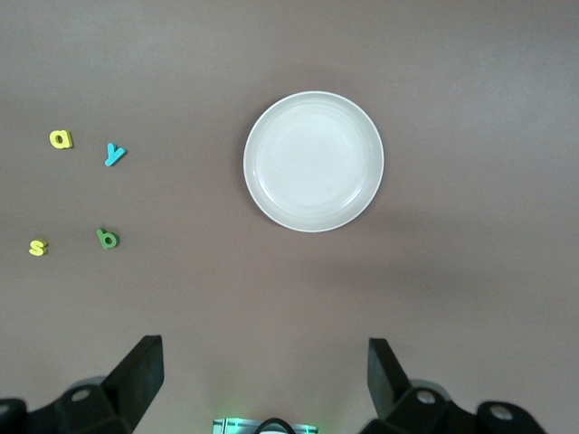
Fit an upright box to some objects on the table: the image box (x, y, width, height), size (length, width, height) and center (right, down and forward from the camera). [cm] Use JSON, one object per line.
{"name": "white plate", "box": [243, 91, 141, 141], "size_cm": [19.4, 19.1, 2.0], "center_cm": [3.6, -7.6, 50.6]}

